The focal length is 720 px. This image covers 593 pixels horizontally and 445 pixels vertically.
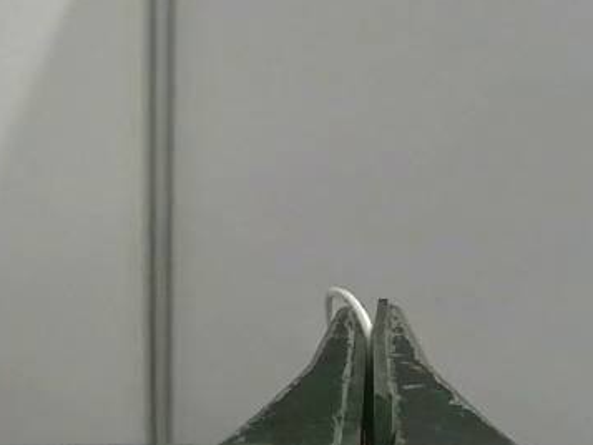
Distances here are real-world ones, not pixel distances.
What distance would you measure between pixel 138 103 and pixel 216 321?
29.9cm

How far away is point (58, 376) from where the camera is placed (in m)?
0.864

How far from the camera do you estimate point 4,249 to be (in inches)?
29.77

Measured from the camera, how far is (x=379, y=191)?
827 mm

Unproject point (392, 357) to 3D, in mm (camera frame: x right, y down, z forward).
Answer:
(15, 21, 111)

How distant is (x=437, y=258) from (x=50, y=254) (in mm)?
429

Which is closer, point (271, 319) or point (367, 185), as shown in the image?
point (367, 185)

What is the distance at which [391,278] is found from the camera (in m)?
0.847

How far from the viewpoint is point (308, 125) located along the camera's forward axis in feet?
2.771

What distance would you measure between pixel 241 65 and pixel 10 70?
0.256 m

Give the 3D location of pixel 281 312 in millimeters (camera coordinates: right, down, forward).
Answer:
(-16, 116, 927)

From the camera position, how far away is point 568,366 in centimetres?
77.8

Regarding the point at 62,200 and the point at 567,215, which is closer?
the point at 567,215

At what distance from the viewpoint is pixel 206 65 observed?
88.2 centimetres

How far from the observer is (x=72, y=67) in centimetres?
79.1

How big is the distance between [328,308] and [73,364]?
31.0cm

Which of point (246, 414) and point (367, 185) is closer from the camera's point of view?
point (367, 185)
